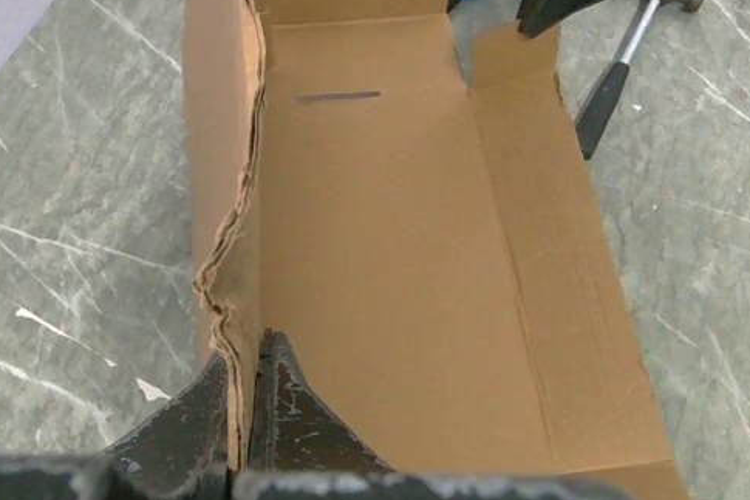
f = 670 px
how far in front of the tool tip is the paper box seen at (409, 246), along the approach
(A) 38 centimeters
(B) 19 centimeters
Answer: (B)
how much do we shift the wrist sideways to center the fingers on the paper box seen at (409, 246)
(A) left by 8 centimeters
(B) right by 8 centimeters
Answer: (B)
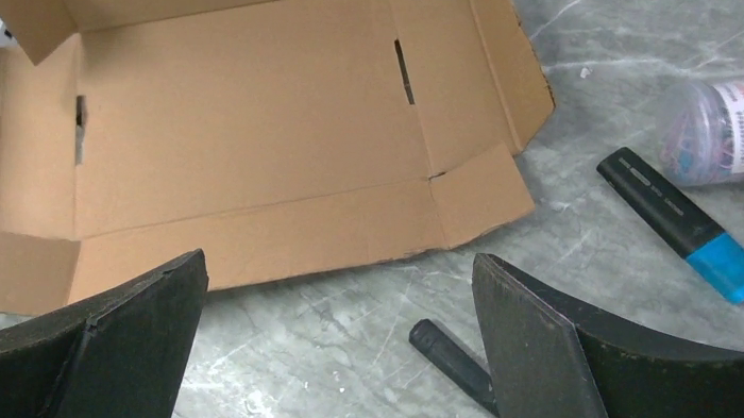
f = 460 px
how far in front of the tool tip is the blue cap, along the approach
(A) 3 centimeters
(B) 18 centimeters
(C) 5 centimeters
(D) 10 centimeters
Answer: (C)
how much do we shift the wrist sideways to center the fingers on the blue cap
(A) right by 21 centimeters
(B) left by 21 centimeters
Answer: (A)
